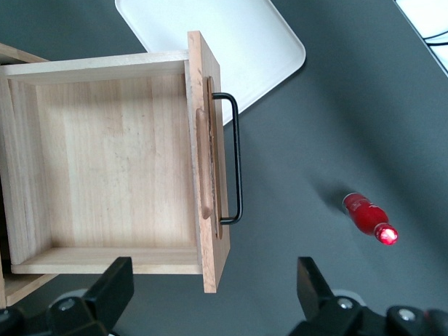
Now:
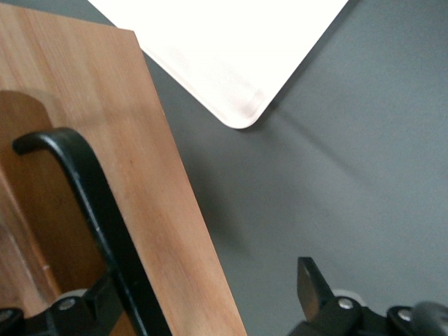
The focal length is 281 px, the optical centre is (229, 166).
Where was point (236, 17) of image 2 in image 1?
[221, 73]
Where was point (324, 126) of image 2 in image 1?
[253, 141]
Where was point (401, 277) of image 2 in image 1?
[275, 231]
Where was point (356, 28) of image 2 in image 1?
[277, 98]
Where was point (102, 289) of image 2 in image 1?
on the gripper
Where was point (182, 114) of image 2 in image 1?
hidden
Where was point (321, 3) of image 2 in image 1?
[264, 82]
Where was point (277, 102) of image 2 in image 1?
[232, 122]
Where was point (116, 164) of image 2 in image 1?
[181, 118]
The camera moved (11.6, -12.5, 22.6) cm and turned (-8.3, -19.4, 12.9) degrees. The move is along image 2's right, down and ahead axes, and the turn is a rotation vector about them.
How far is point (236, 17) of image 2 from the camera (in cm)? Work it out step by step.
Match in image 1: (221, 73)
Lens distortion: small
With the camera's turn undone = (221, 73) rotated by (8.3, 19.4, -12.9) degrees = (293, 14)
Shift in x = 293 - 236 = 57 px
Pixels from centre = 293 - 229 = 64 px
Depth = (focal length * move right - pixels from centre * move ahead) / shift = (281 * 11.6 - 64 * 22.6) / 57 = (3259.6 - 1446.4) / 57 = 1813.2 / 57 = 31.8 cm
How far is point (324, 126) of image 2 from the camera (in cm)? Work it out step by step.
Match in image 1: (253, 141)
Lens distortion: small
With the camera's turn undone = (253, 141) rotated by (8.3, 19.4, -12.9) degrees = (345, 78)
Shift in y = 78 - 126 = -48 px
Pixels from centre = 78 - 166 = -88 px
Depth = (focal length * move down - pixels from centre * move ahead) / shift = (281 * (-12.5) - (-88) * 22.6) / (-48) = (-3512.5 - (-1988.8)) / (-48) = -1523.7 / (-48) = 31.7 cm
